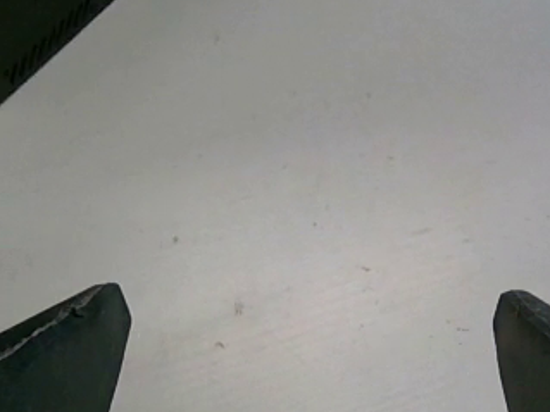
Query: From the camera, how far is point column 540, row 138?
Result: I'd say 377 millimetres.
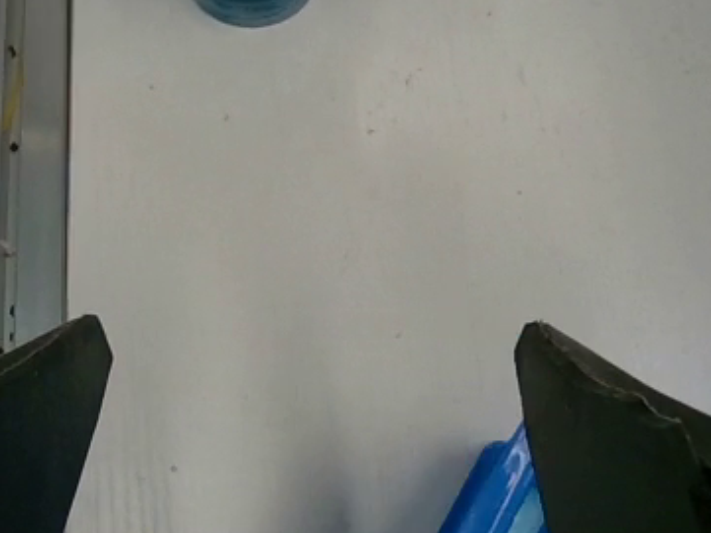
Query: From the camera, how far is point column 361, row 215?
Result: I'd say 337 millimetres.
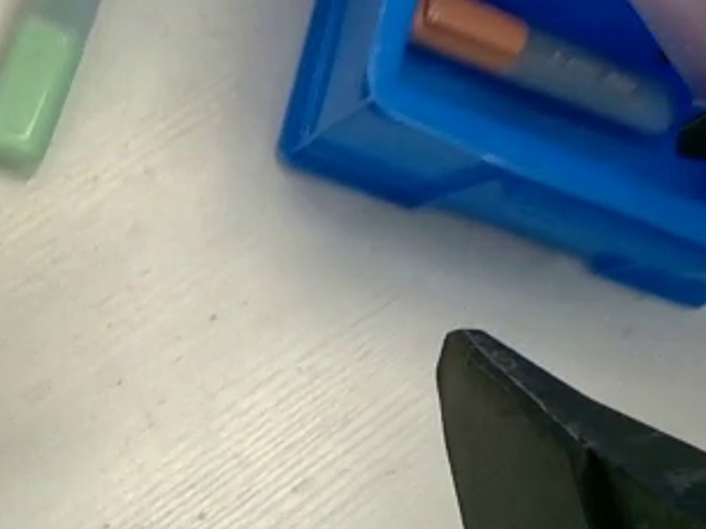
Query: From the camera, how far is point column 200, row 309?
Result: I'd say 303 millimetres.
